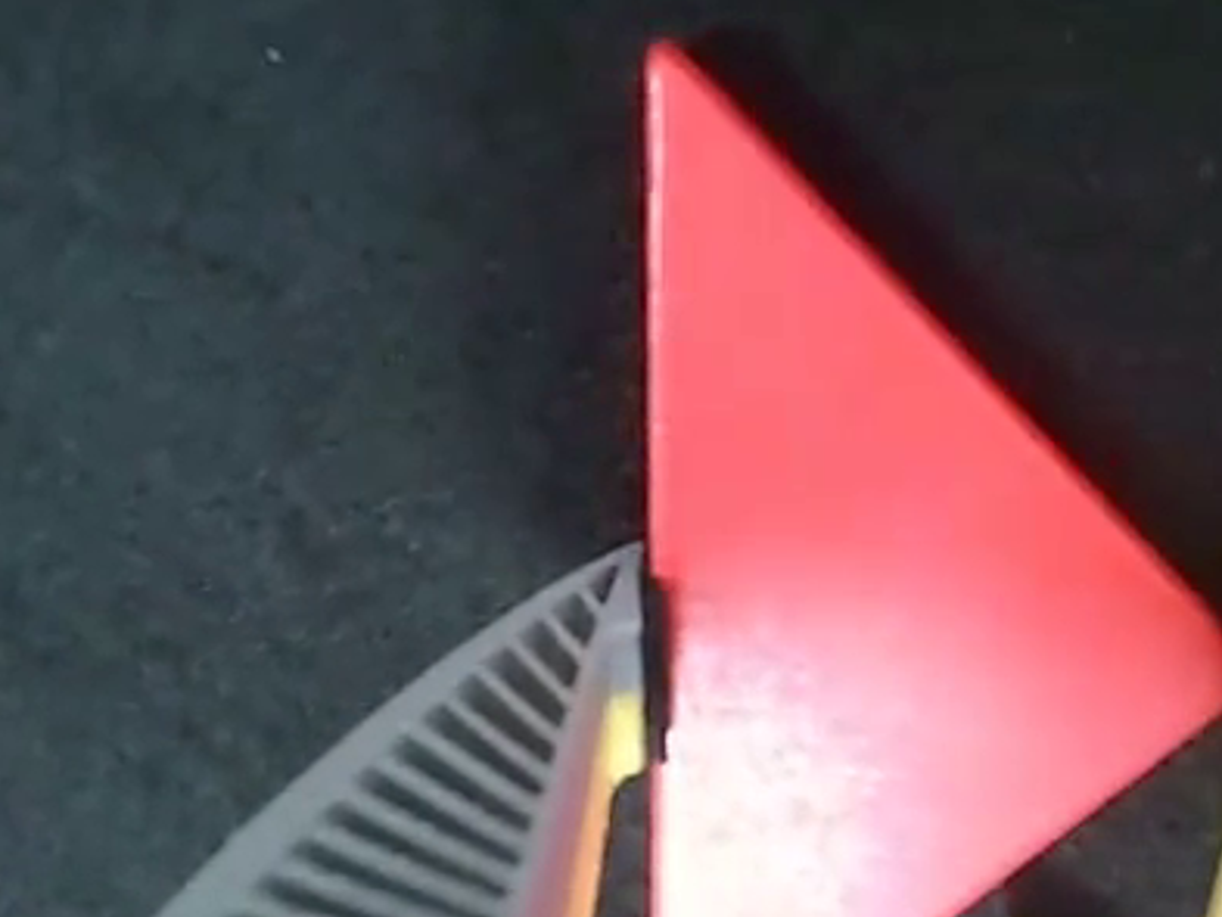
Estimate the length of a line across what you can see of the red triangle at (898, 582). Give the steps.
Physical size ~ 4.2 cm
Endpoints: (664, 585), (1177, 580)
Apparent size = sqrt((1177 - 664)**2 + (585 - 580)**2) = 513 px
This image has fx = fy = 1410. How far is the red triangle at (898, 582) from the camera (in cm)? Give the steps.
Depth = focal length * physical size / apparent size = 1410 * 4.2 / 513 = 11.5 cm
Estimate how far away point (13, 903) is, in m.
0.14
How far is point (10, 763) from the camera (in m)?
0.13
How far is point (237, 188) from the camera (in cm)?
11.1
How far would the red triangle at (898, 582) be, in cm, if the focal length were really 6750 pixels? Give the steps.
Depth = focal length * physical size / apparent size = 6750 * 4.2 / 513 = 55.3 cm
